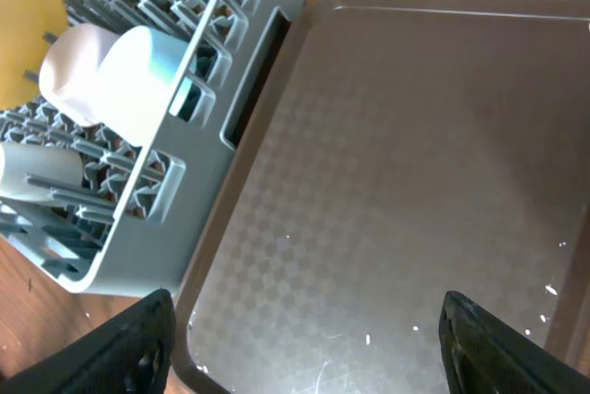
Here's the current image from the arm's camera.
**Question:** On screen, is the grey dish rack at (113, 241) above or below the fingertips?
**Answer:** Above

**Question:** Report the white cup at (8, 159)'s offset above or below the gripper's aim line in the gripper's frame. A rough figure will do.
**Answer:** Down: 0.06 m

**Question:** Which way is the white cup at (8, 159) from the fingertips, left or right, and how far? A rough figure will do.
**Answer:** Left: 0.32 m

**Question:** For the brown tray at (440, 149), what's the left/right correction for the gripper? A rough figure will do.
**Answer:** Right: 0.11 m

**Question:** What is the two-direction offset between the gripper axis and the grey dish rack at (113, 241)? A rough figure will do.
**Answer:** Left: 0.15 m, down: 0.09 m

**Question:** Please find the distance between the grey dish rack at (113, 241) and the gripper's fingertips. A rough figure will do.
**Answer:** About 0.25 m

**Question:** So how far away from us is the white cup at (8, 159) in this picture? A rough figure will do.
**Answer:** About 0.39 m

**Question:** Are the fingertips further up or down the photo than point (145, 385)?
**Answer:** Up

